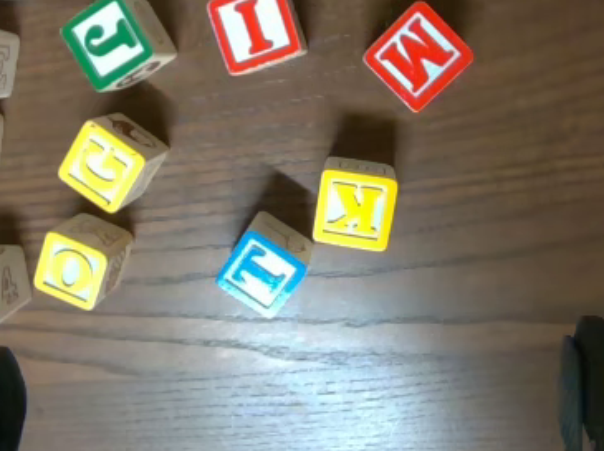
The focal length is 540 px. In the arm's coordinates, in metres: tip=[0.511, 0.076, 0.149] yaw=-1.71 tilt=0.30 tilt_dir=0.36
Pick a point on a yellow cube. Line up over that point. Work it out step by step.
Yellow cube: pixel (359, 185)
Where the gripper would land: (324, 218)
Gap right in the image ≈ 0.013 m
Gap up in the image ≈ 0.014 m
Image right, in the arm's axes = (cos(yaw), sin(yaw)) = (cos(-1.71), sin(-1.71)) = (-0.139, -0.990)
Image up, in the arm's axes = (-sin(yaw), cos(yaw)) = (0.990, -0.139)
Move = gap right × image right + gap up × image up = 0.013 × (-0.139, -0.990) + 0.014 × (0.990, -0.139) = (0.012, -0.015) m
Goal = tip + move = (0.511, 0.076) + (0.012, -0.015) = (0.523, 0.061) m
Length of the move = √(0.012² + (-0.015)²) = 0.019 m
Lined up before moving (within 0.02 m)? 0.019 < 0.02, so yes
